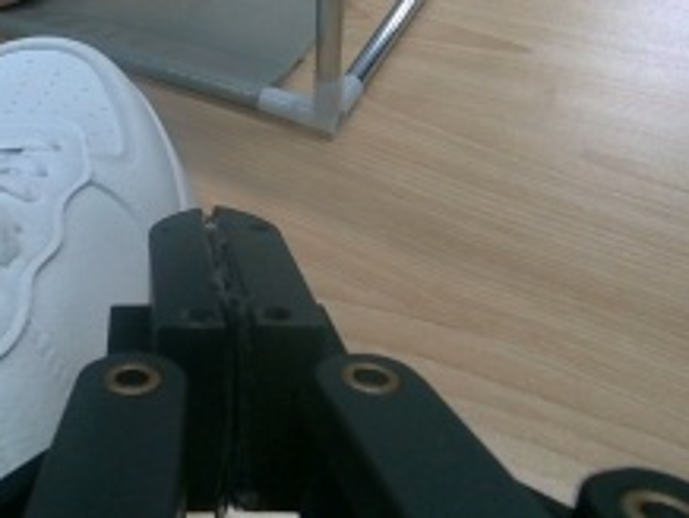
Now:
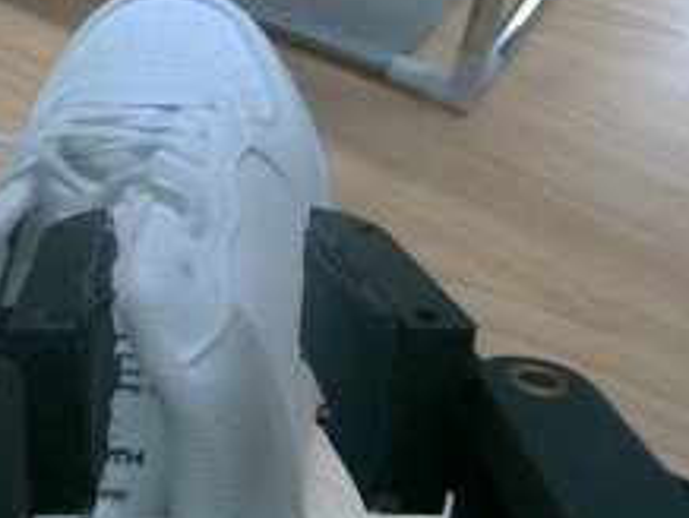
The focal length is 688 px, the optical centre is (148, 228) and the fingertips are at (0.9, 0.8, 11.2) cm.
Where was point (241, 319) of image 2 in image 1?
[38, 338]
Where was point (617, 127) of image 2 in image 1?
[470, 138]
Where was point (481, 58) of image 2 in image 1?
[337, 83]
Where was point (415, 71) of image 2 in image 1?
[282, 100]
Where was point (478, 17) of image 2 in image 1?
[323, 44]
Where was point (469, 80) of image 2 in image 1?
[329, 104]
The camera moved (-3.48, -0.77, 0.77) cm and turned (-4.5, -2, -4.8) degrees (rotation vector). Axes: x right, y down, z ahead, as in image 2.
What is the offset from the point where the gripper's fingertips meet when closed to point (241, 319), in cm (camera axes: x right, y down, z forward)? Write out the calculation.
Match in image 1: (38, 338)
Lens distortion: small
Corrected for the turn = (38, 338) rotated by (4.5, 2, 4.8) degrees = (57, 274)
Shift in x = 57 − 241 = -184 px
Pixels from centre = 57 − 148 = -91 px
Depth = (focal length × move right − pixels from centre × move ahead) / shift = (688 × (-3.48) − (-91) × 0.77) / (-184) = (-2394.24 − (-70.07)) / (-184) = -2324.17 / (-184) = 12.6 cm
Right of the camera = (x − centre x) × depth / focal length = (241 − 148) × 12.6 / 688 = 1.7 cm
Down from the camera = (y − centre y) × depth / focal length = (319 − 228) × 12.6 / 688 = 1.7 cm
From the fingertips = (right, down, depth) − fingertips = (1.7, 1.7, 12.6) − (0.9, 0.8, 11.2) = (0.8, 0.9, 1.4) cm
Would closing now pinch that exact spot? maybe
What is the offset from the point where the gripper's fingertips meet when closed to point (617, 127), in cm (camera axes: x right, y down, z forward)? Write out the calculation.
Match in image 1: (470, 138)
Lens distortion: small
Corrected for the turn = (470, 138) rotated by (4.5, 2, 4.8) degrees = (513, 110)
Shift in x = 513 − 617 = -104 px
Pixels from centre = 513 − 148 = 365 px
Depth = (focal length × move right − pixels from centre × move ahead) / shift = (688 × (-3.48) − 365 × 0.77) / (-104) = (-2394.24 − 281.05) / (-104) = -2675.29 / (-104) = 25.7 cm
Right of the camera ≈ 17.7 cm
Down from the camera ≈ -3.8 cm
From the fingertips = (right, down, depth) − fingertips = (17.7, -3.8, 25.7) − (0.9, 0.8, 11.2) = (16.8, -4.6, 14.5) cm
Would closing now pinch that exact spot? no
